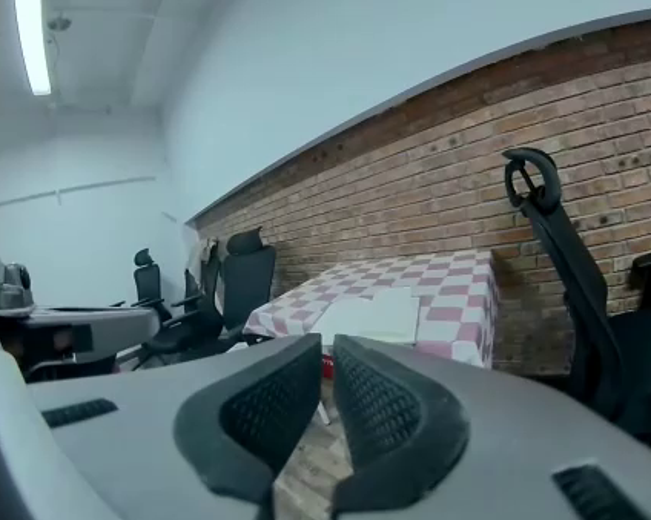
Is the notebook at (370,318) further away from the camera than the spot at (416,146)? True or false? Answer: False
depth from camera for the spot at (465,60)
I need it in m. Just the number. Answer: 0.520
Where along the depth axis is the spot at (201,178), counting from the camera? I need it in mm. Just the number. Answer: 1983
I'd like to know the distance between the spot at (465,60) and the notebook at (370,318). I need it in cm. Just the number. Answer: 87.3
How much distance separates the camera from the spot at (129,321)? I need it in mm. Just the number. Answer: 148
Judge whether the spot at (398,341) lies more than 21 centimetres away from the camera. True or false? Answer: True
